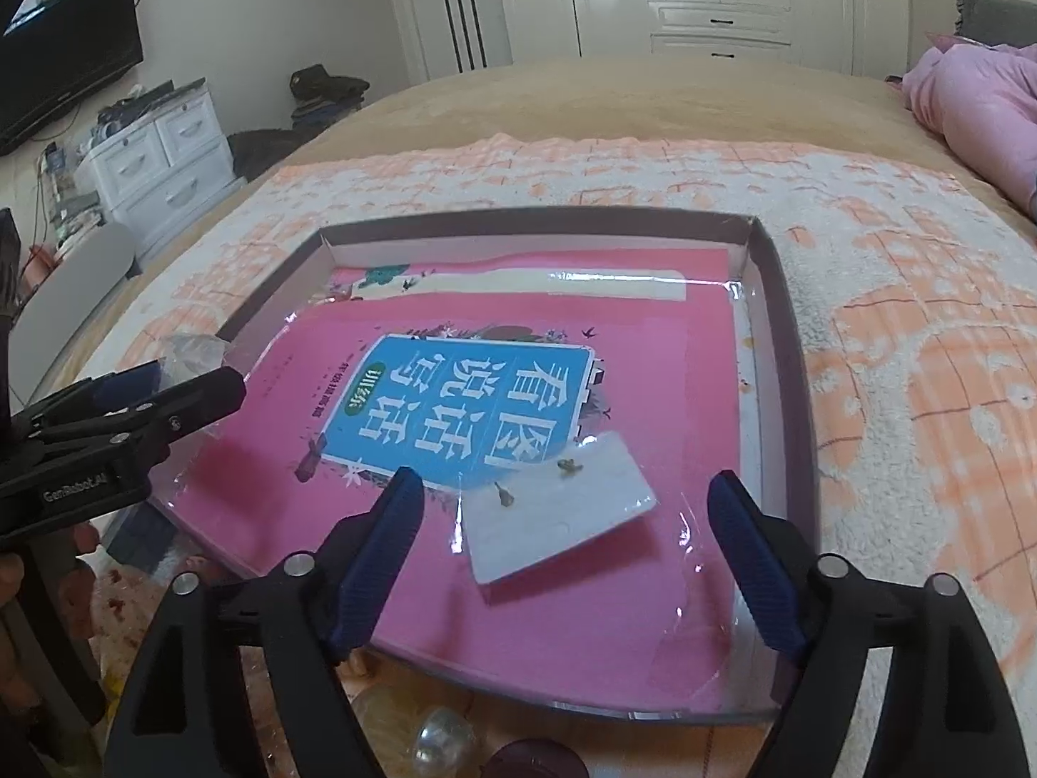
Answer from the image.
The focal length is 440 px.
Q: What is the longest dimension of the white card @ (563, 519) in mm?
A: around 63 millimetres
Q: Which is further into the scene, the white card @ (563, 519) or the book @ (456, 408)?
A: the book
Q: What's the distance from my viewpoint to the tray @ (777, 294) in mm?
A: around 174 millimetres
